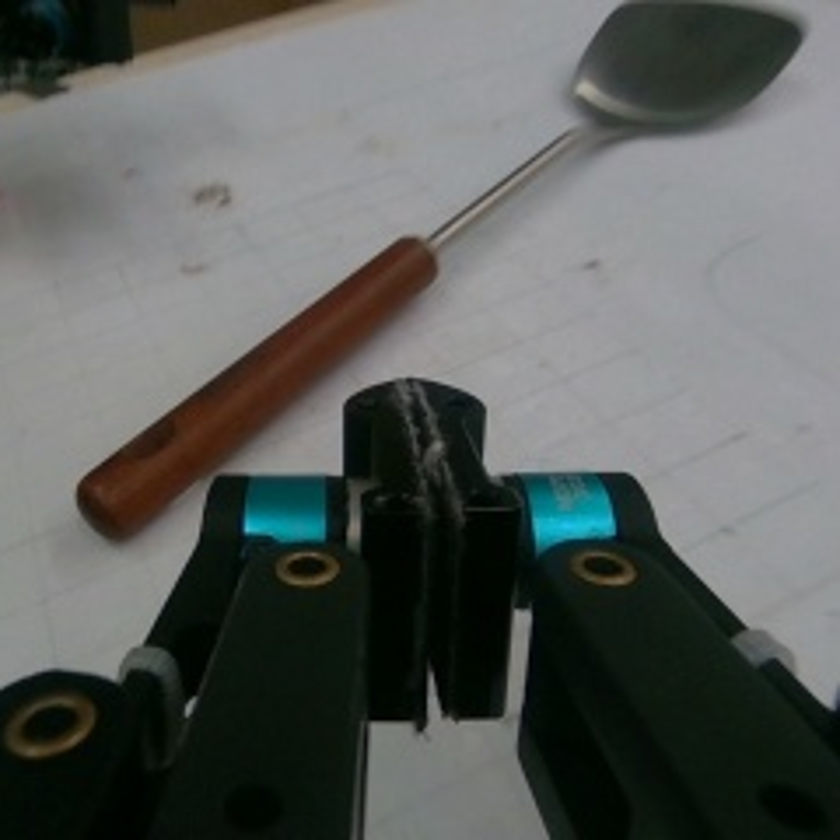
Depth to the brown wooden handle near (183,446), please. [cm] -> 19 cm.
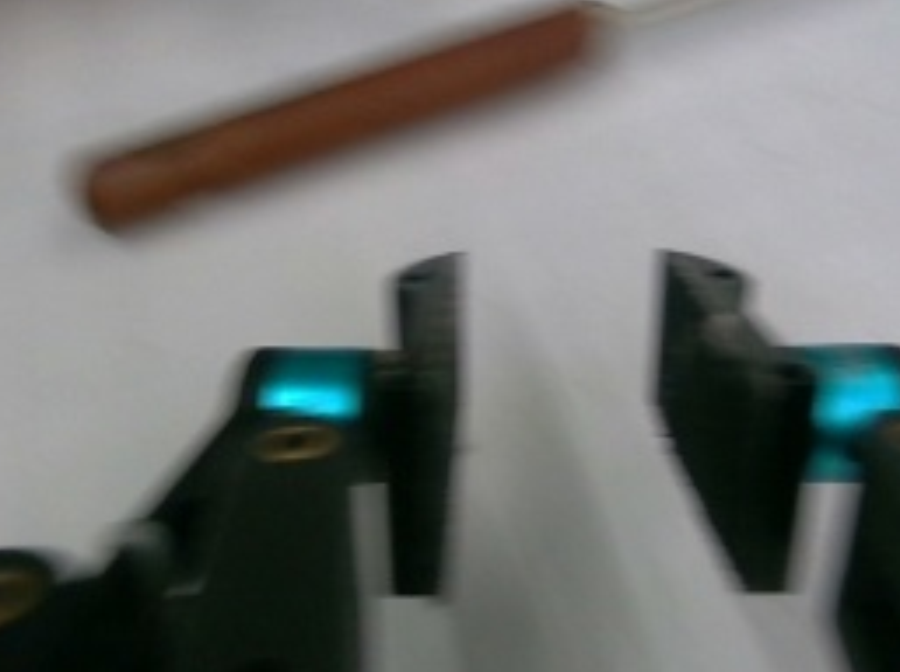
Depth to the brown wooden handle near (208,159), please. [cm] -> 17 cm.
